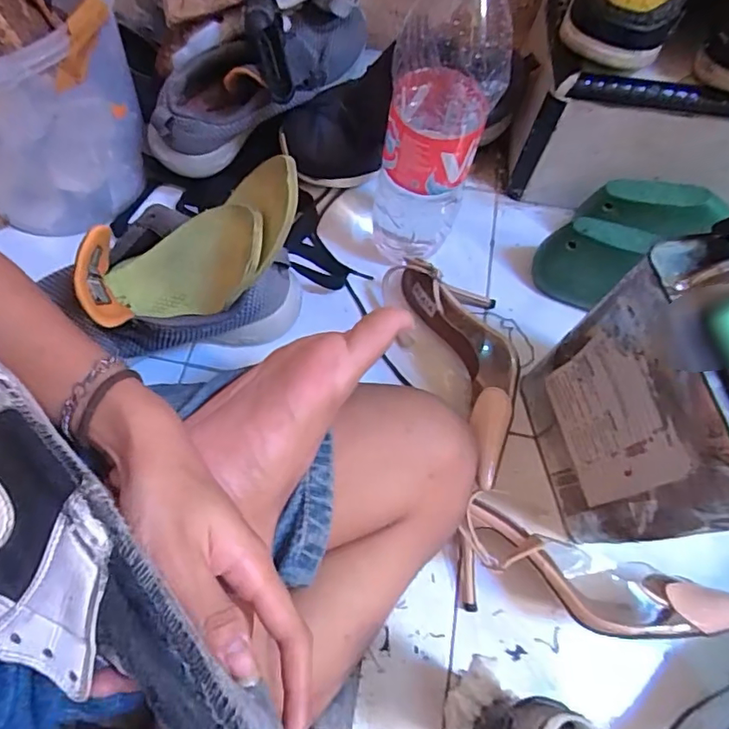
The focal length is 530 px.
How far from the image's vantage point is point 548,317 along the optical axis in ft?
1.896

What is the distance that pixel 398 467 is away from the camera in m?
0.380

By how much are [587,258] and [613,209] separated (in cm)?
7.7

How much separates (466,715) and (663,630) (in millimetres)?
161

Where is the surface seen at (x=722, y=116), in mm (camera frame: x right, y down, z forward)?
(331, -233, 513)

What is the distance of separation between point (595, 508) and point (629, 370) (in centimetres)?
13.2

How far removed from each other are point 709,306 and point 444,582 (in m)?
0.302

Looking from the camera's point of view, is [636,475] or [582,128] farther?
[582,128]

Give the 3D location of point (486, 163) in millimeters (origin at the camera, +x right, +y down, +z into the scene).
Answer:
(148, -250, 657)

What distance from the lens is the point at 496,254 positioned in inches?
24.50

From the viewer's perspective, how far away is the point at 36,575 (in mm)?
213

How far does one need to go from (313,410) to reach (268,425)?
3.0 cm

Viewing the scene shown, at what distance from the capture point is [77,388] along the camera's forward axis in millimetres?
288

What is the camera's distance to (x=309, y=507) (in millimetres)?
352

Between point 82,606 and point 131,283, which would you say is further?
point 131,283

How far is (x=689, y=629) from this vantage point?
1.368 ft

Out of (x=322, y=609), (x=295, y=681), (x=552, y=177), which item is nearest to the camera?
(x=295, y=681)

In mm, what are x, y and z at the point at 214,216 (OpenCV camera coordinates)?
(-139, -137, 470)

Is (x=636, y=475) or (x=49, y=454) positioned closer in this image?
(x=49, y=454)

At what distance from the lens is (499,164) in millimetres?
657

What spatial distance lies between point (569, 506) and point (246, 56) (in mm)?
537

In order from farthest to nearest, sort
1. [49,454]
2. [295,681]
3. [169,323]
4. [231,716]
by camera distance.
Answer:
[169,323] → [295,681] → [49,454] → [231,716]

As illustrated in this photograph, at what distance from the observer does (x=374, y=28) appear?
65.5 centimetres
